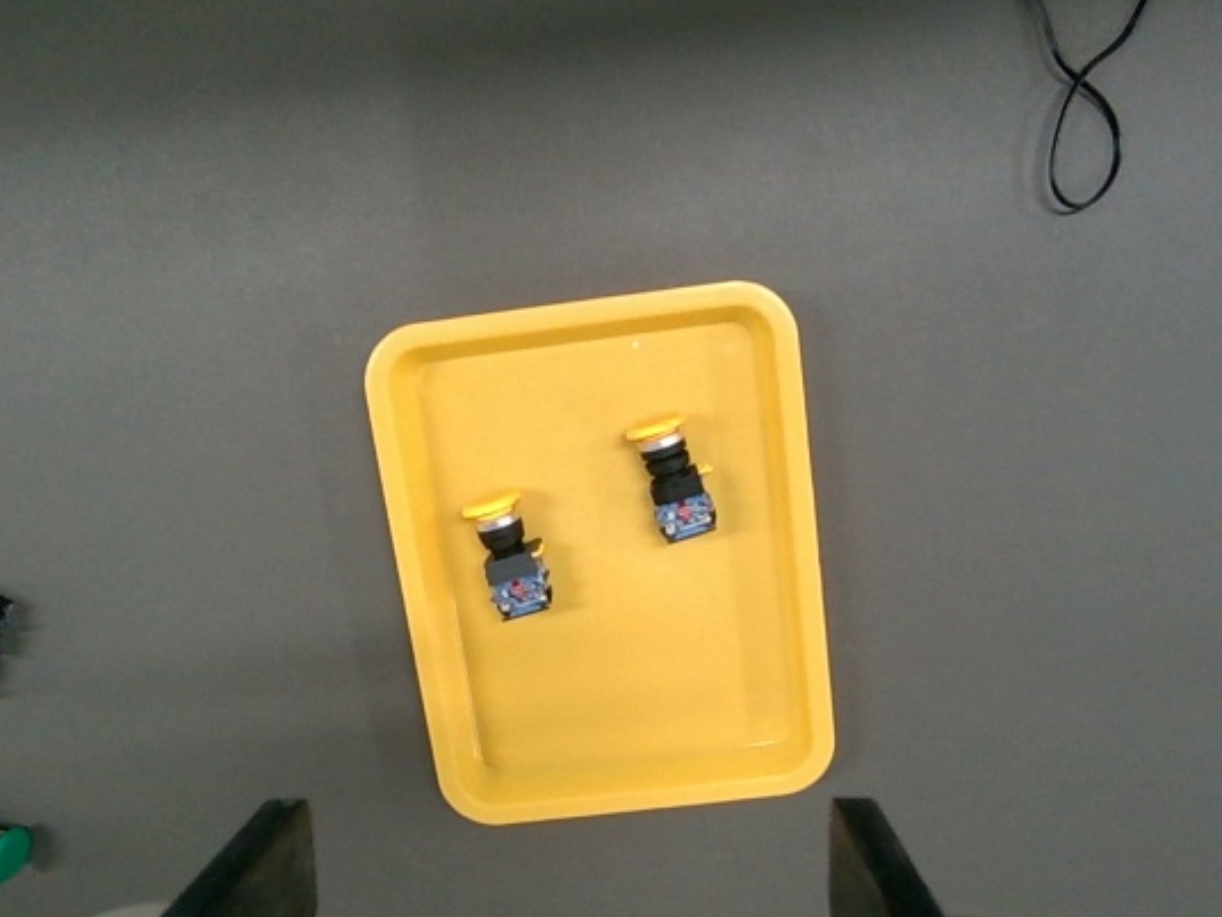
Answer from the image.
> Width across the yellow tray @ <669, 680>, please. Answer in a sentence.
The true width of the yellow tray @ <669, 680> is 26.3 cm.
